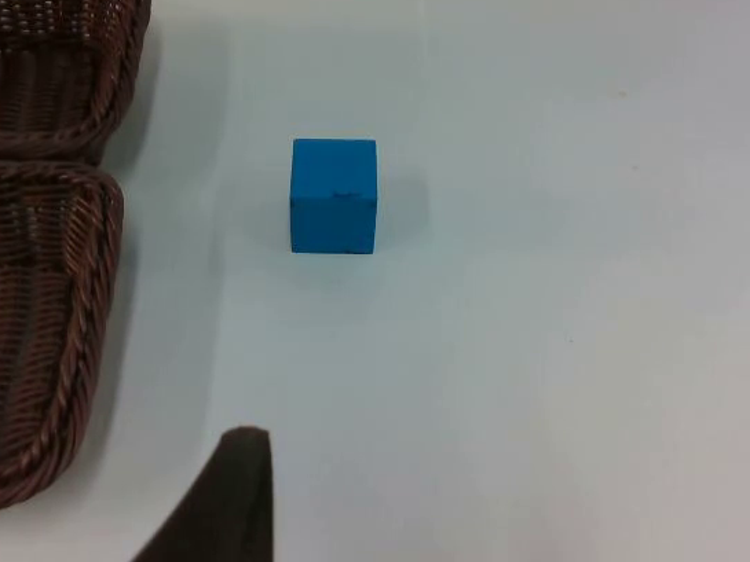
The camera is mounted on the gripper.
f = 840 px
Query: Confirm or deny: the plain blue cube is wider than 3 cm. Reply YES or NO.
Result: YES
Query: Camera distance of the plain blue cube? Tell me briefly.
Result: The range from the camera to the plain blue cube is 47.5 cm.
